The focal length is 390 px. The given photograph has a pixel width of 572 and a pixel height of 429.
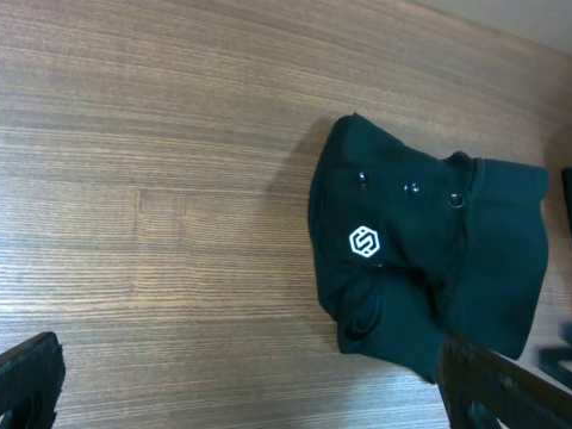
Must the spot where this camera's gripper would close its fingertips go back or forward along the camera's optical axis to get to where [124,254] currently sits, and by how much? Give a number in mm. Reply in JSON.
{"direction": "forward", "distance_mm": 191}

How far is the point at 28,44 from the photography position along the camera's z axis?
0.289 metres

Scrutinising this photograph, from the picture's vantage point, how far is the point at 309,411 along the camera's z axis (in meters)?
0.320

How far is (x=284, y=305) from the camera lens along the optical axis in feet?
1.090

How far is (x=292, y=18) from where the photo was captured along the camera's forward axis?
41.1cm

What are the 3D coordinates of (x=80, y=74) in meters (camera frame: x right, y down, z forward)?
(-0.168, -0.114, 0.301)

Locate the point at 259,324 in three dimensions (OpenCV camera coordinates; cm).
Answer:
(-2.3, 9.1, 31.9)

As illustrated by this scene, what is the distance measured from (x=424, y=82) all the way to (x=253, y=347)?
365mm

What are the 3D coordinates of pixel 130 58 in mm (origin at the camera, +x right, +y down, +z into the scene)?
(-135, -134, 323)

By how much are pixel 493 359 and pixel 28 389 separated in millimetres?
96

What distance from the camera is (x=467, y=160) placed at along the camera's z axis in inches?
13.03

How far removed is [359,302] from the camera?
1.109 feet

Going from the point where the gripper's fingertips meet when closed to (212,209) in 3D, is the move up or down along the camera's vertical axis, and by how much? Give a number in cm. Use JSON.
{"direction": "up", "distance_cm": 3.8}

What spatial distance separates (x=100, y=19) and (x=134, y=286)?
23.0cm

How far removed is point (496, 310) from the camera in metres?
0.321

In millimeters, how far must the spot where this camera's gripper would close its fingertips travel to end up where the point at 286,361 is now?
244

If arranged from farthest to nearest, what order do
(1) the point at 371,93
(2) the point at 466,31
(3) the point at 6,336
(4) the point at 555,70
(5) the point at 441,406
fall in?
1. (4) the point at 555,70
2. (2) the point at 466,31
3. (1) the point at 371,93
4. (5) the point at 441,406
5. (3) the point at 6,336

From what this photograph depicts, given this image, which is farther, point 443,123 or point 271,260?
point 443,123

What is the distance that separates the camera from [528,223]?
0.327 m

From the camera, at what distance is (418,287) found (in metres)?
0.354

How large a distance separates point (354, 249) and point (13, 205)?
0.856ft

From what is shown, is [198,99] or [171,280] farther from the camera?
[198,99]

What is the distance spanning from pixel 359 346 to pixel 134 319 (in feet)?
0.617

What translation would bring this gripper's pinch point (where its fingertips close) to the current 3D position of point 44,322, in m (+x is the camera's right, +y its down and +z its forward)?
(-0.158, 0.041, 0.158)

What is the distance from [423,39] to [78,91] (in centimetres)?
40.7

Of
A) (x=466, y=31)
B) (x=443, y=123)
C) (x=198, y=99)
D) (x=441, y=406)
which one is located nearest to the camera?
(x=198, y=99)

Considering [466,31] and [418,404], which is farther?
[466,31]
